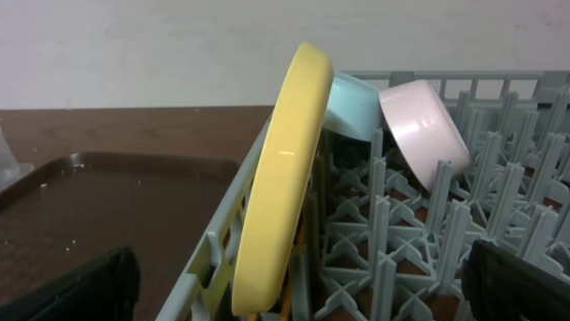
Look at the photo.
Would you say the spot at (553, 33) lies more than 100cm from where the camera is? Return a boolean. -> False
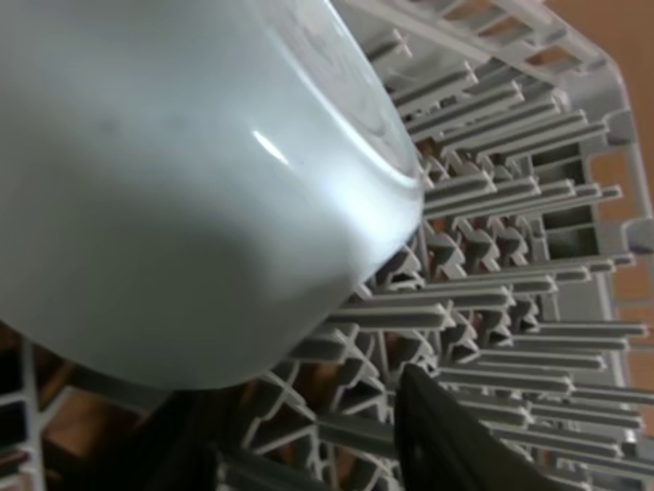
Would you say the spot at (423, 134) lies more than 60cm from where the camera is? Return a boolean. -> False
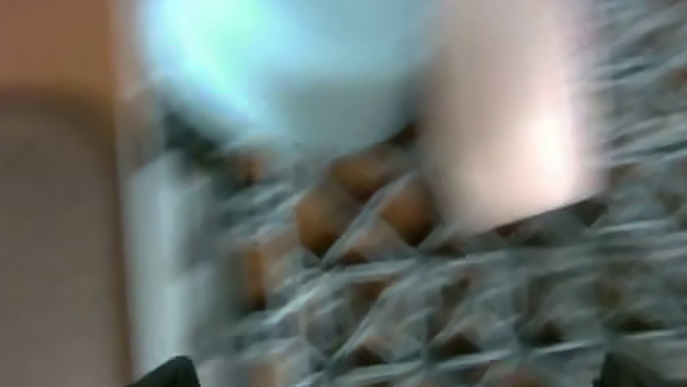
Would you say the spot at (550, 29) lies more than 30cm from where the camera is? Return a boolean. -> False
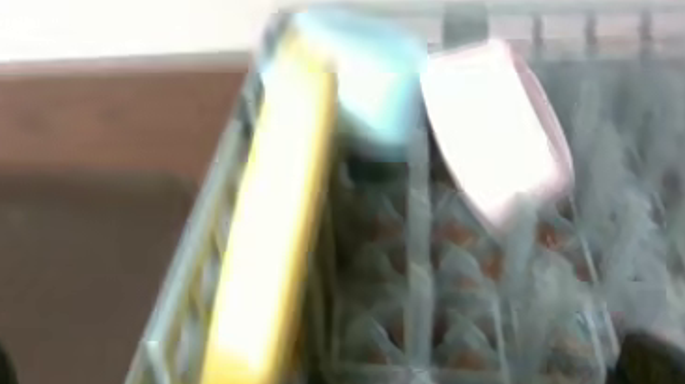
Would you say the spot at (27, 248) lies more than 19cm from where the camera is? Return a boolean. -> True
